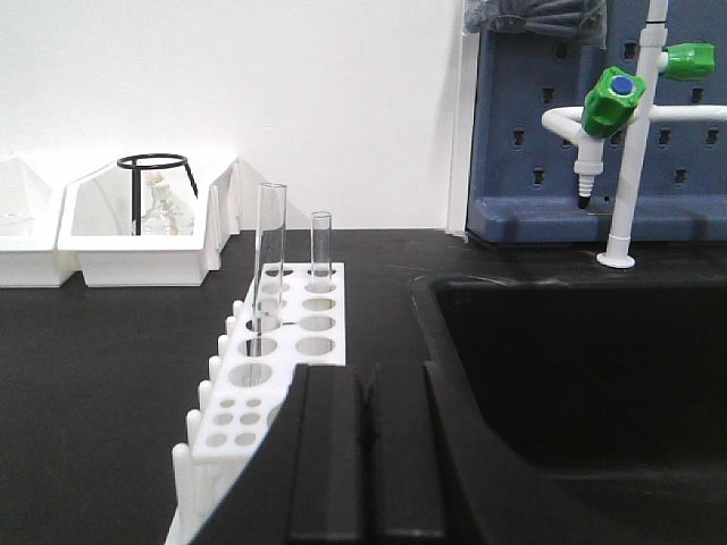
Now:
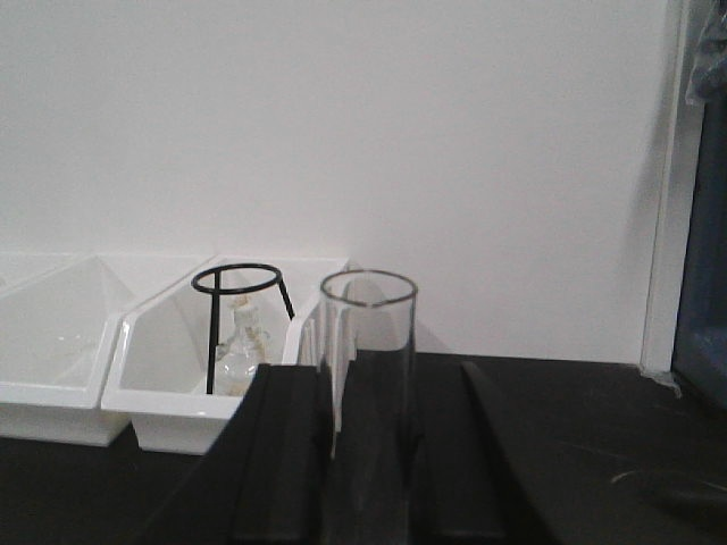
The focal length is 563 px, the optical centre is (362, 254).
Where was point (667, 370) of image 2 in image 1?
[462, 230]
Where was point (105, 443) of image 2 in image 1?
[57, 284]
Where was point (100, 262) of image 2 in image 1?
[21, 163]
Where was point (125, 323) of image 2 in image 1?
[69, 189]
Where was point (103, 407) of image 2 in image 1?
[60, 248]
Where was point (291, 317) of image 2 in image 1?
[195, 192]
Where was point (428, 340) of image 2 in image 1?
[301, 218]
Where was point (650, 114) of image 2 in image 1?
[446, 47]
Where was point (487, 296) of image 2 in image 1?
[343, 183]
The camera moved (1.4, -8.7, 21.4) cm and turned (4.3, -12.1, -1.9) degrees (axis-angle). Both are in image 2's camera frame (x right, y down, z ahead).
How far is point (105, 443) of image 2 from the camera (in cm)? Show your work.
In image 1: (57, 284)
Lens distortion: small
Corrected for the turn = (57, 284) rotated by (-4.3, 12.1, 1.9) degrees = (194, 315)
Disparity in y = 315 - 443 = -128 px
Pixels from centre = 315 - 254 = 61 px
Depth = (focal length · move down - pixels from centre · move ahead) / disparity = (563 · (-8.7) - 61 · 21.4) / (-128) = (-4898.1 - 1305.4) / (-128) = -6203.5 / (-128) = 48.5 cm
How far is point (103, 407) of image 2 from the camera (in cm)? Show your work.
In image 1: (60, 248)
Lens distortion: small
Corrected for the turn = (60, 248) rotated by (-4.3, 12.1, 1.9) degrees = (199, 282)
Disparity in y = 282 - 407 = -125 px
Pixels from centre = 282 - 254 = 28 px
Depth = (focal length · move down - pixels from centre · move ahead) / disparity = (563 · (-8.7) - 28 · 21.4) / (-125) = (-4898.1 - 599.2) / (-125) = -5497.3 / (-125) = 44.0 cm
